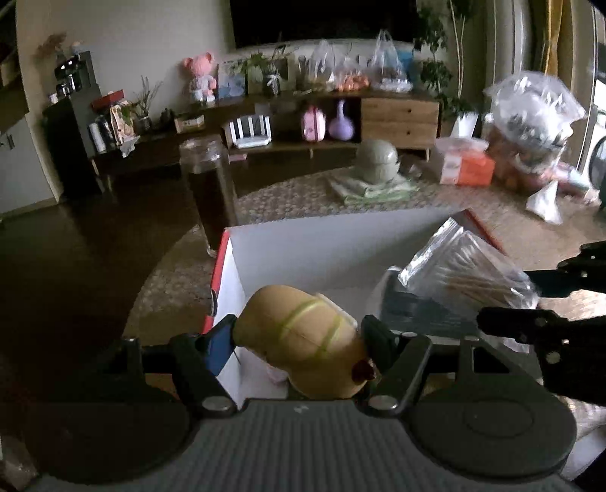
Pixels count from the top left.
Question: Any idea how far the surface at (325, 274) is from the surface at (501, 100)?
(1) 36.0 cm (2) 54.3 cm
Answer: 2

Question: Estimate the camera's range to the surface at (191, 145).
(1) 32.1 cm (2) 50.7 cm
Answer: 1

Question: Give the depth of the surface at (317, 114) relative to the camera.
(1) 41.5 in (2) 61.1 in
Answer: 2

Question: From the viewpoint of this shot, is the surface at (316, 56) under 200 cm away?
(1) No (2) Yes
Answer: 2

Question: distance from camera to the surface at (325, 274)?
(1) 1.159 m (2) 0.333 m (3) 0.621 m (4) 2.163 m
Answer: 2

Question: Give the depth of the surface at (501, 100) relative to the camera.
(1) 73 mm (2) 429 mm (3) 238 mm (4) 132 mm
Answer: 2

